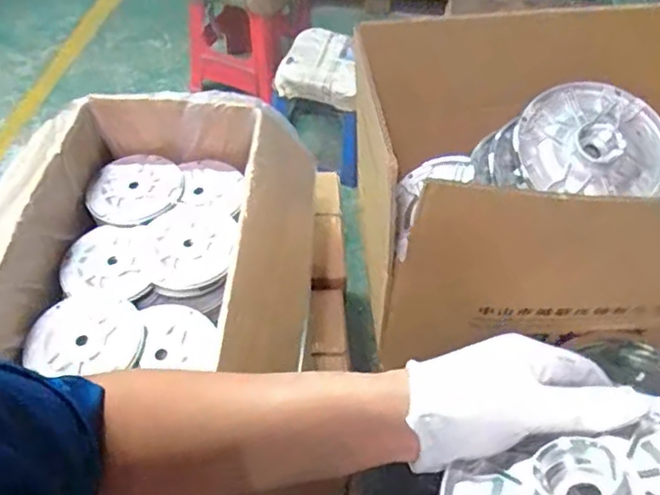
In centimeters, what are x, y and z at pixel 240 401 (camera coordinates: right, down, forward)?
(-5.5, 9.4, 36.1)

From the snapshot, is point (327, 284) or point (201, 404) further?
point (327, 284)

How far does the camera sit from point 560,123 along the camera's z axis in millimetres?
556

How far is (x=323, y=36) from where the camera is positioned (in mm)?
1645

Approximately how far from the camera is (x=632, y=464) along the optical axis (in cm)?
29.7

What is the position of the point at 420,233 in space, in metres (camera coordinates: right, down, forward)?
(0.085, -0.013, 0.567)

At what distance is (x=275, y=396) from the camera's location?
0.362m

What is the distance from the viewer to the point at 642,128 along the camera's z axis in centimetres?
55.9

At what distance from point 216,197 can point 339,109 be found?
858 millimetres

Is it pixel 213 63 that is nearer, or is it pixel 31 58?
pixel 213 63

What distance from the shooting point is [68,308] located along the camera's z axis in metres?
0.724

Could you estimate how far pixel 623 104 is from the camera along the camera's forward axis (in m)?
0.561

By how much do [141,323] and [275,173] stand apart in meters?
0.261

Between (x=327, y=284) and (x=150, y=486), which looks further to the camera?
(x=327, y=284)

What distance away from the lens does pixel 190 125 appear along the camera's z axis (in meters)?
0.866

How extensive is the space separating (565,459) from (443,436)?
0.062m

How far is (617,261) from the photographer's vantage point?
57.1 centimetres

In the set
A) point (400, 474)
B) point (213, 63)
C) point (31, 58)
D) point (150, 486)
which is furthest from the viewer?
point (31, 58)

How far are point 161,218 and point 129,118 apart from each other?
0.551ft

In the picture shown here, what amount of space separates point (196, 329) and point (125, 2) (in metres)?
1.849

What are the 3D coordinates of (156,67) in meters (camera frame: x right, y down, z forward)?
(-0.640, -0.661, 2.172)

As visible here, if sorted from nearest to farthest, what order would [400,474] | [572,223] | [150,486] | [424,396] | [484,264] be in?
[424,396] → [150,486] → [572,223] → [484,264] → [400,474]

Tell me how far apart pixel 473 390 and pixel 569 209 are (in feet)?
0.800
